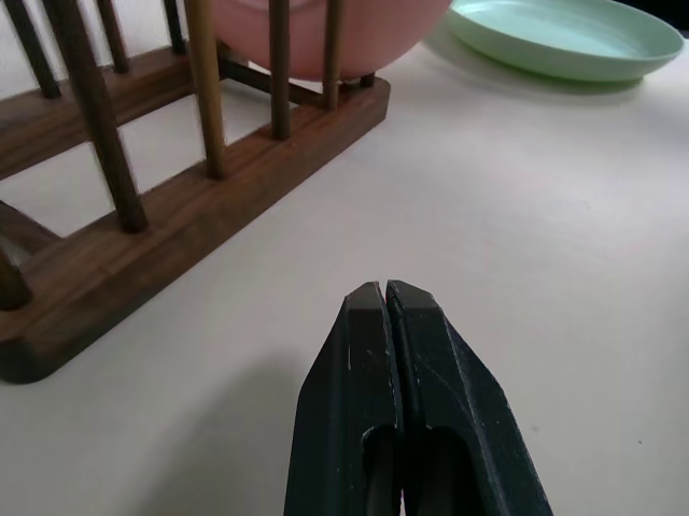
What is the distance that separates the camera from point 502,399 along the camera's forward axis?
0.06 metres

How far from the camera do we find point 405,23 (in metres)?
0.18

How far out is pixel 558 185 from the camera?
21.0cm

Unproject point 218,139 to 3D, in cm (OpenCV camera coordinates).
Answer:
(-4.3, -4.1, 14.4)

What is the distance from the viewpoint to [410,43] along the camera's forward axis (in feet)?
0.64

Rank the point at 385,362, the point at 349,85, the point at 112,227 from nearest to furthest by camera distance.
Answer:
the point at 385,362 < the point at 112,227 < the point at 349,85

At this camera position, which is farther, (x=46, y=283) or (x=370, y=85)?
(x=370, y=85)

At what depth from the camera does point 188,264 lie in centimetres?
14.9

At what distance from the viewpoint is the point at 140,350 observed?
0.414ft

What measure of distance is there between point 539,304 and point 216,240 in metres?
0.12

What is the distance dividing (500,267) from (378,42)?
11.1cm

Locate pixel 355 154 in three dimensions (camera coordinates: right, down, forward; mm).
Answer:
(6, -52, 213)

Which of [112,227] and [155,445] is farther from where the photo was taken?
[112,227]

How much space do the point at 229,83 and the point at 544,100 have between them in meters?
0.20

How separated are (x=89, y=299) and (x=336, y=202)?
102 millimetres

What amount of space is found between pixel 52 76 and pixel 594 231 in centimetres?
24.9

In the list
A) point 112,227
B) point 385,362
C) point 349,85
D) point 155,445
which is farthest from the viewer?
point 349,85

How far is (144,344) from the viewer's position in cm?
12.8

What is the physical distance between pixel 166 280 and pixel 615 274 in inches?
6.73

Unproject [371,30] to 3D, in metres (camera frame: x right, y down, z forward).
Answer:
(0.012, -0.097, 0.179)

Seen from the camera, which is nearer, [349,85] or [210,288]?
[210,288]

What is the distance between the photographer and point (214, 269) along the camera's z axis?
152 millimetres

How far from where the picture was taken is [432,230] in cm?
17.7
